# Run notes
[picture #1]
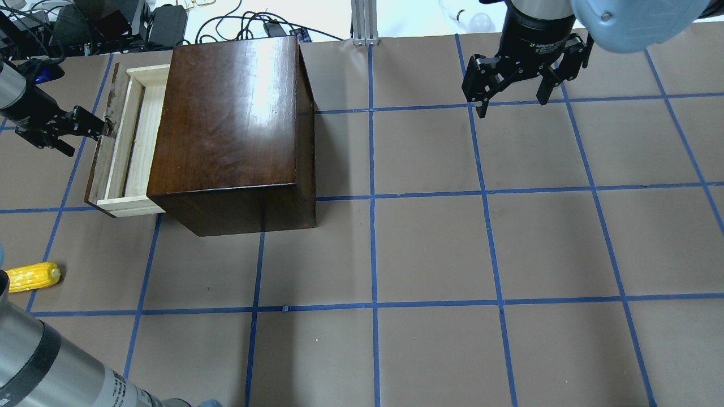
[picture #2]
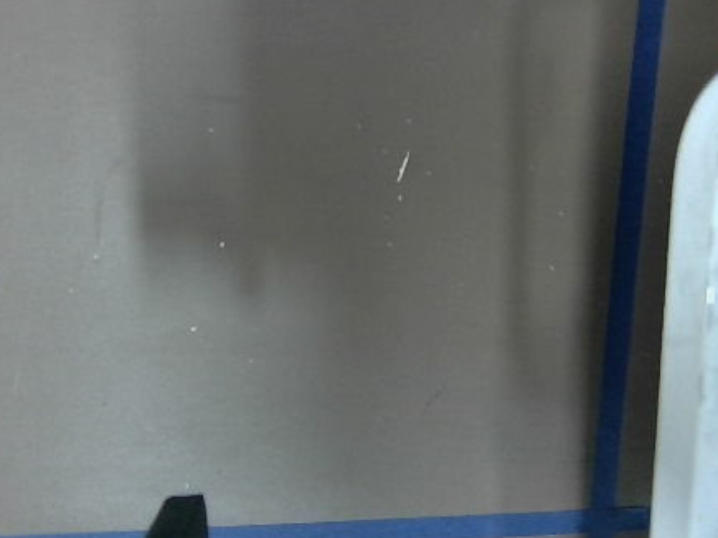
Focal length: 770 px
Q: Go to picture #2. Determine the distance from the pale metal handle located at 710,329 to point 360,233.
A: 131 mm
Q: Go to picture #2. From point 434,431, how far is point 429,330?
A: 41 mm
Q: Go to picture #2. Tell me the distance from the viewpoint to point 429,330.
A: 285 mm
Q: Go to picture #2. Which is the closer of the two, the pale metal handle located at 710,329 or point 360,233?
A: the pale metal handle located at 710,329
